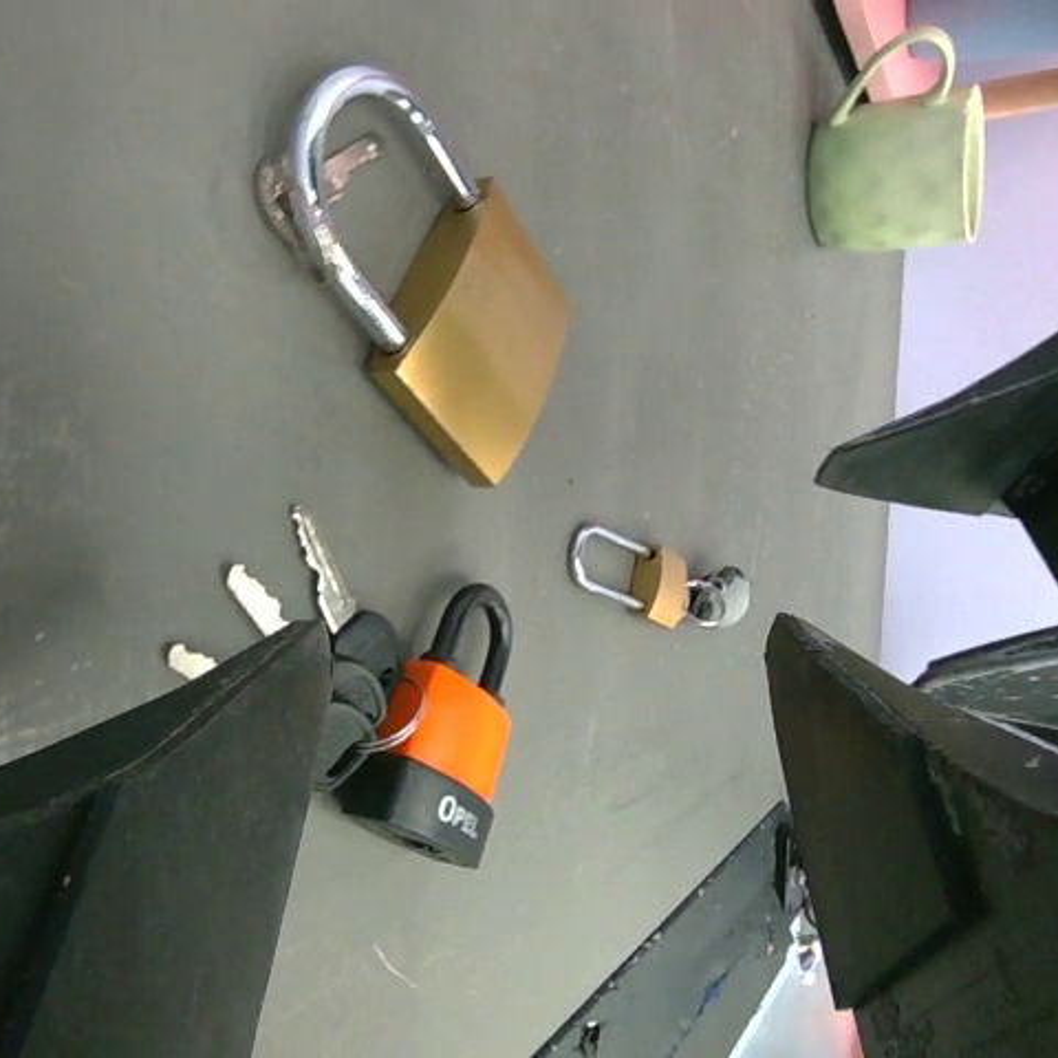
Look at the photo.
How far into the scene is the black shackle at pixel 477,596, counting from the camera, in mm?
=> 240
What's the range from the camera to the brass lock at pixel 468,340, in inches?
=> 8.6
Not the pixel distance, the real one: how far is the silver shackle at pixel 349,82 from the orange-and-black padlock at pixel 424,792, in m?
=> 0.162
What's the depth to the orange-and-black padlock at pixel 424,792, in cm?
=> 20.5
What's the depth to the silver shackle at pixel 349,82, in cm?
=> 18.6
